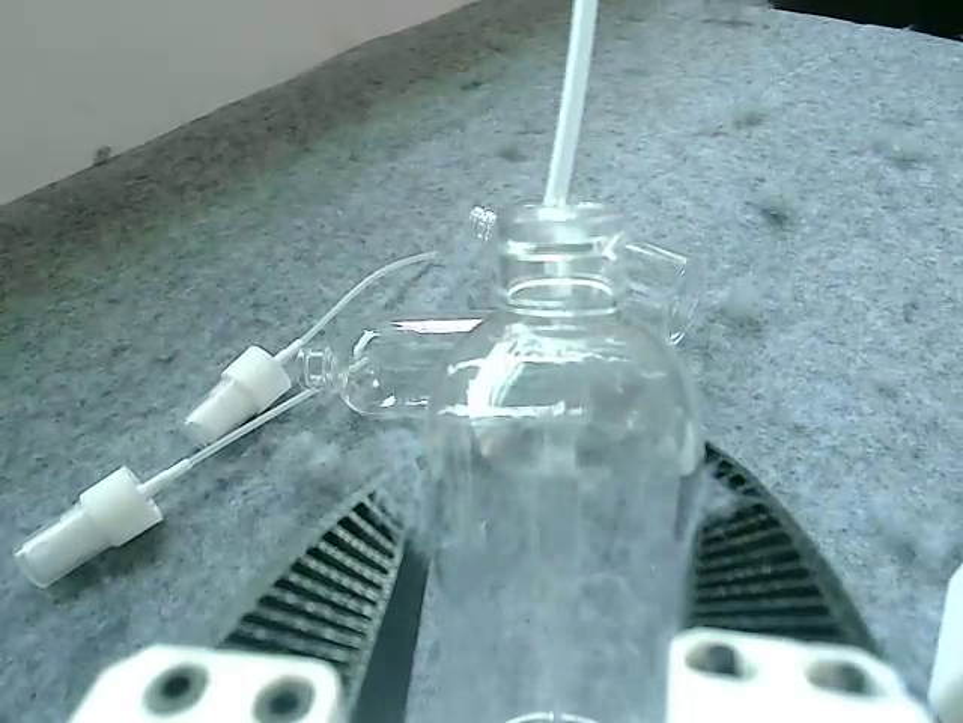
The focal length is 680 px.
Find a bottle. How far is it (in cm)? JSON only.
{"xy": [563, 443], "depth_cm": 9.2}
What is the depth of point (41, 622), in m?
0.216
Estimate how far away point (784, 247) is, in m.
0.329
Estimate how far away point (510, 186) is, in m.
0.386
